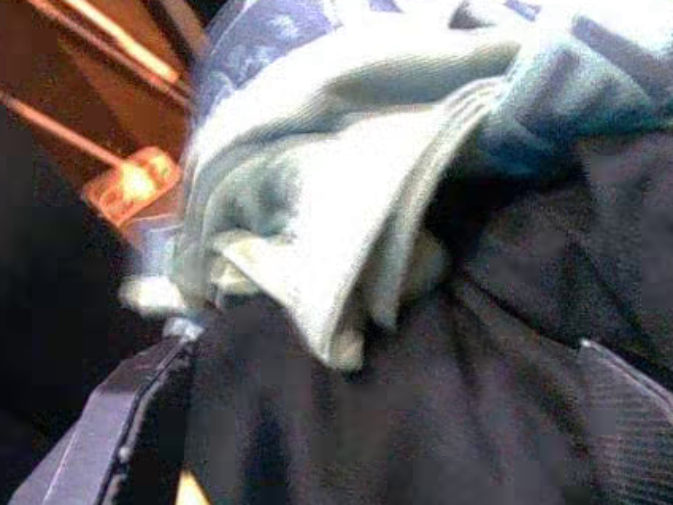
### Camera-to-pale green cloth near (337,140) range?
A. 5.6 inches
B. 2.6 inches
A

### Who's closer to the camera, the spot at pixel (319,283) or the spot at pixel (205,261)?
A. the spot at pixel (319,283)
B. the spot at pixel (205,261)
A

### Between the spot at pixel (119,459) and the spot at pixel (335,373), which is at greater depth?
A. the spot at pixel (335,373)
B. the spot at pixel (119,459)
A

